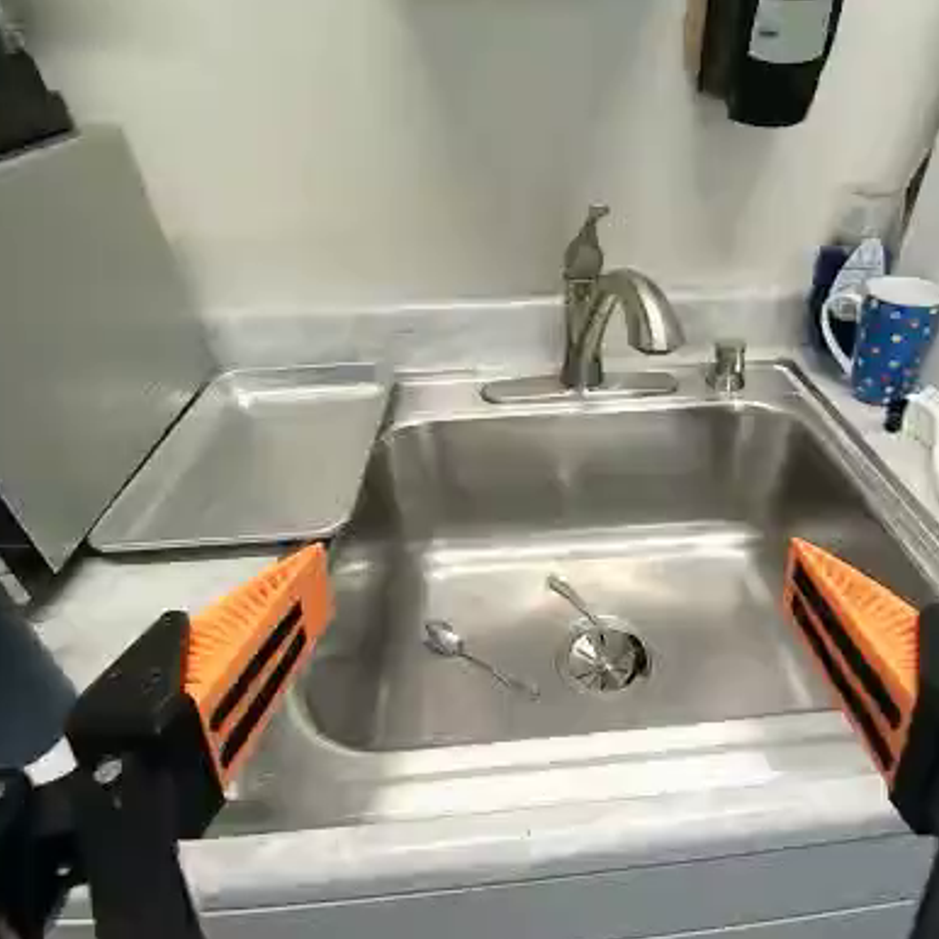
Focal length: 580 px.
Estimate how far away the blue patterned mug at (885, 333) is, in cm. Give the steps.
True size ≈ 15.2 cm
Endpoints: (859, 397), (909, 278)
Size in the image = √((909 - 859)² + (397 - 278)²) = 129 px
Depth = focal length × true size / size in the image = 580 × 15.2 / 129 = 68.3 cm
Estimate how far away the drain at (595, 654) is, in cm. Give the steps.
True size ≈ 11.1 cm
Endpoints: (558, 654), (650, 654)
Size in the image = 650 - 558 = 92 px
Depth = focal length × true size / size in the image = 580 × 11.1 / 92 = 70.0 cm
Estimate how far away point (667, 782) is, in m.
0.382
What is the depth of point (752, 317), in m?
0.829
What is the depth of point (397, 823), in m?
0.381
